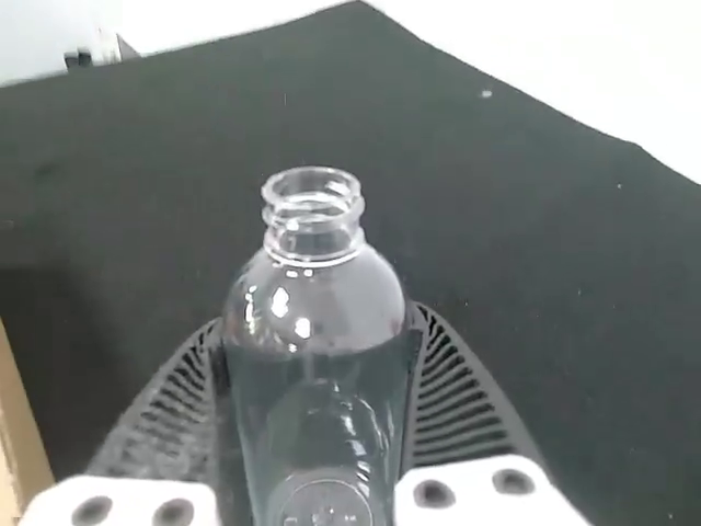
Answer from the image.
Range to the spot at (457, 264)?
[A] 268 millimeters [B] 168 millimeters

[A]

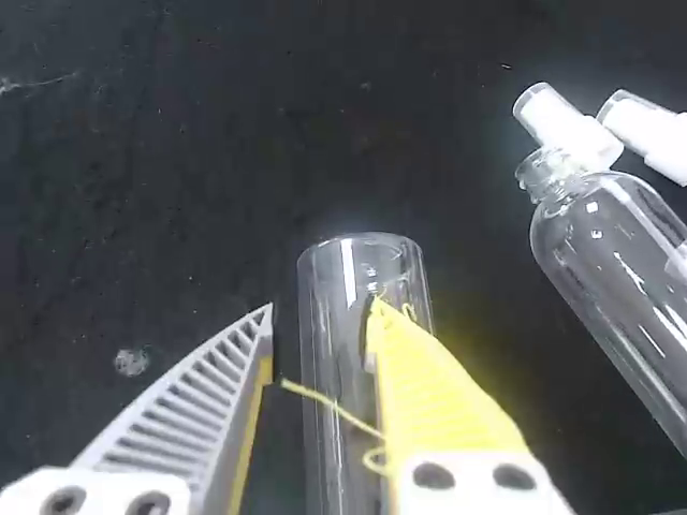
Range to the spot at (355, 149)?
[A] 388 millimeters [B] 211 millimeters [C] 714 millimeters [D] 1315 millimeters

[B]

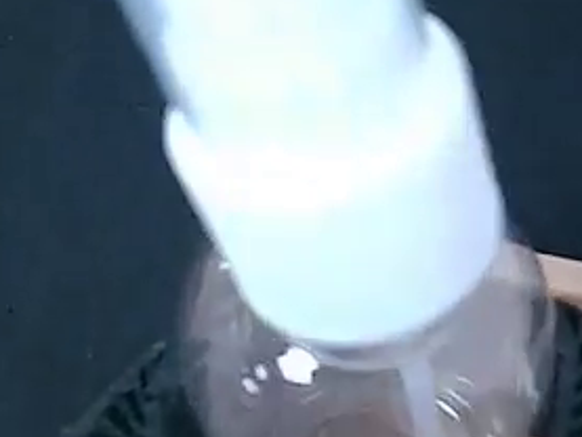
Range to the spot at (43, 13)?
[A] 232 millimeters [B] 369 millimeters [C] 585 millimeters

[A]

